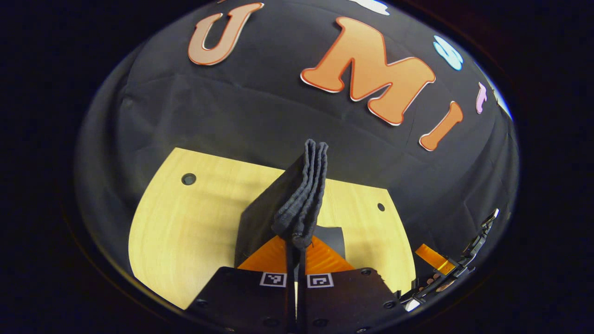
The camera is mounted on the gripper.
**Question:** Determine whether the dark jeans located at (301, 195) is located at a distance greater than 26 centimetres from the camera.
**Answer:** No.

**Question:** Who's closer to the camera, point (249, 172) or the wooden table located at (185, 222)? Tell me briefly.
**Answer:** The wooden table located at (185, 222) is closer.

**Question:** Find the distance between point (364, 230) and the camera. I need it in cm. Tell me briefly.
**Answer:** About 44.1 centimetres.

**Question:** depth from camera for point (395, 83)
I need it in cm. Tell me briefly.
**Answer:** That's 26.7 centimetres.

